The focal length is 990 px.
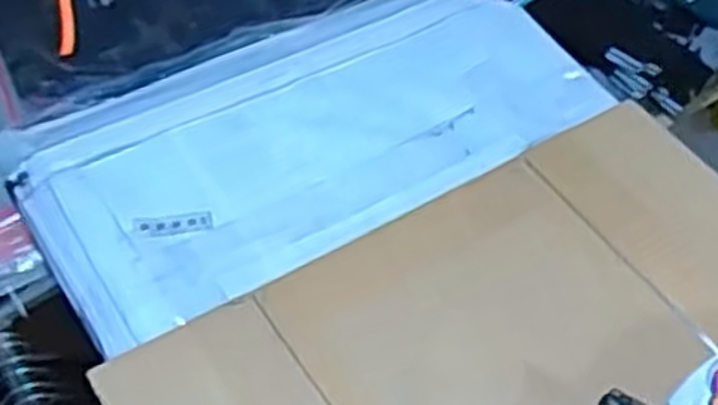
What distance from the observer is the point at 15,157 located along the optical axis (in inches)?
32.83

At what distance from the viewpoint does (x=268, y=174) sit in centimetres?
81.8

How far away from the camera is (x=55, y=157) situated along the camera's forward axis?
827 mm

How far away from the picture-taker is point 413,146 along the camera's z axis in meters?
0.846

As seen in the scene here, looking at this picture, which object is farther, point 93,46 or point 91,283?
point 93,46

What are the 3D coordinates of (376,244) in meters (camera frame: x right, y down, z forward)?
(0.014, 0.034, 0.778)

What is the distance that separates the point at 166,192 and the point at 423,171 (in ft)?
0.685

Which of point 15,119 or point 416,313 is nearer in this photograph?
point 416,313

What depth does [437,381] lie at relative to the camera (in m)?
0.689

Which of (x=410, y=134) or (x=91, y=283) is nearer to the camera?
(x=91, y=283)

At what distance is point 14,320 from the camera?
90.5 centimetres

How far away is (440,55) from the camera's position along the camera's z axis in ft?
2.980

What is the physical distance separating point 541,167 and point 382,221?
5.57 inches

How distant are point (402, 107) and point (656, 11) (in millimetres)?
395

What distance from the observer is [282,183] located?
0.814 m

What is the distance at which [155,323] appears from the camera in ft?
2.422

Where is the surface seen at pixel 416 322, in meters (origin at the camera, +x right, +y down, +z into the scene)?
(0.042, 0.088, 0.717)

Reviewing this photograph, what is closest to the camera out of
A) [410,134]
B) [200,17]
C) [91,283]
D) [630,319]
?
[630,319]

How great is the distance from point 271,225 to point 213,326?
108 millimetres

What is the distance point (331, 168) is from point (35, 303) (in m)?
0.301

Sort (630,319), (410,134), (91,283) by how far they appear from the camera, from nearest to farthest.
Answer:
(630,319)
(91,283)
(410,134)

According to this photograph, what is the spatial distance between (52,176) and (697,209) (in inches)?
20.29

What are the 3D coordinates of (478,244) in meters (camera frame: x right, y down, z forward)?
(0.094, 0.033, 0.769)
